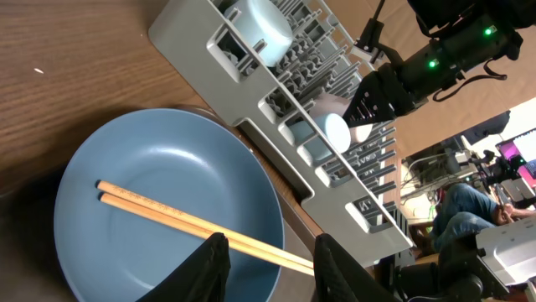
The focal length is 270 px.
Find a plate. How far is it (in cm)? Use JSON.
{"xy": [162, 152], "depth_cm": 27.7}
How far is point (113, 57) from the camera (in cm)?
30.4
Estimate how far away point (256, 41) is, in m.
0.390
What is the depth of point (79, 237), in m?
0.191
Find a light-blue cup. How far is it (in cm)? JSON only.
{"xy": [330, 122], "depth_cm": 37.2}
